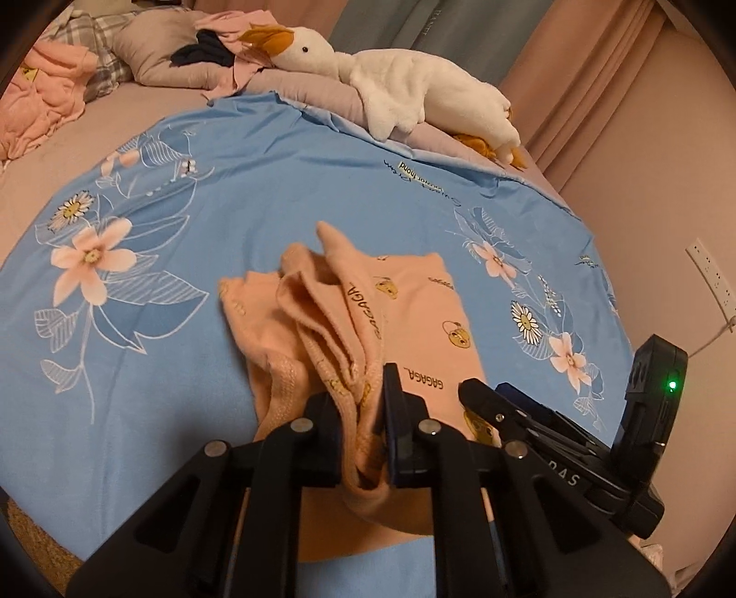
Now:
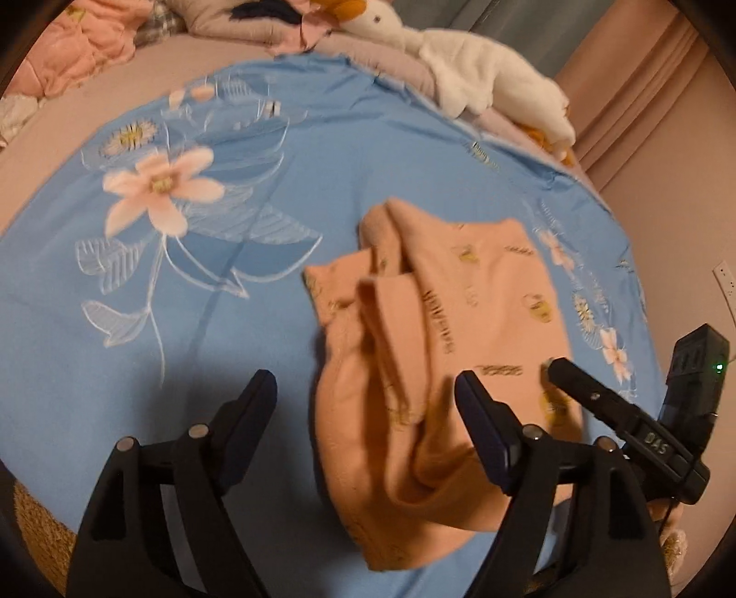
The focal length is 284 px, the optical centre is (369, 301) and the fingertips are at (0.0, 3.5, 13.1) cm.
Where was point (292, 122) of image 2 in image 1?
[200, 179]
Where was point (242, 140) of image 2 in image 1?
[154, 205]
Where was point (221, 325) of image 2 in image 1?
[127, 375]
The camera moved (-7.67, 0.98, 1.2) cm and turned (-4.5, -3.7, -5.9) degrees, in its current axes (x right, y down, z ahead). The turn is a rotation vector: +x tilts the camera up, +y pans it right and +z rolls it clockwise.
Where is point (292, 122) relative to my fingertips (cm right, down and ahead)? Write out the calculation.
Same point in image 1: (200, 179)
Lens distortion: too large to triangulate
Estimated depth ~ 24.5 cm
Right of the camera ~ -8.0 cm
Down from the camera ~ -18.7 cm
From the fingertips = (right, down, depth) - fingertips = (-8.0, -18.7, 24.5) - (0.0, 3.5, 13.1) = (-8.0, -22.2, 11.4) cm
Would the fingertips close on that exact spot? no
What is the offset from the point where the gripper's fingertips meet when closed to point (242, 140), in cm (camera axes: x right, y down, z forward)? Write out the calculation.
Same point in image 1: (154, 205)
Lens distortion: too large to triangulate
Estimated depth ~ 20.8 cm
Right of the camera ~ -11.5 cm
Down from the camera ~ -14.6 cm
From the fingertips = (right, down, depth) - fingertips = (-11.5, -14.6, 20.8) - (0.0, 3.5, 13.1) = (-11.5, -18.1, 7.7) cm
Would the fingertips close on that exact spot? no
